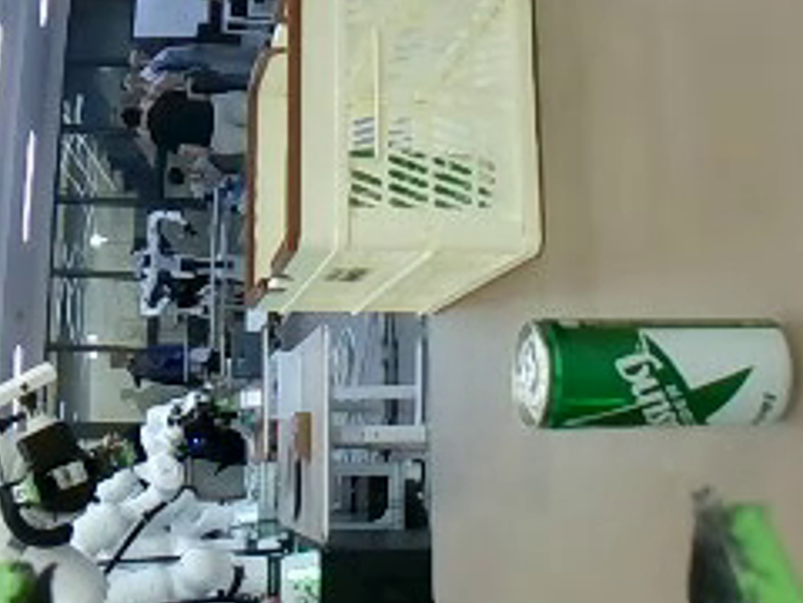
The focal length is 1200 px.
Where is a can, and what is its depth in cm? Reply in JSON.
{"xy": [583, 373], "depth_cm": 55.7}
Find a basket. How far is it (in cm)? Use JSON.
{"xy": [393, 115], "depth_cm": 95.0}
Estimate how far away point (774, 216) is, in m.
0.602
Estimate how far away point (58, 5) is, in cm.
479.5
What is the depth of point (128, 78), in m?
4.868
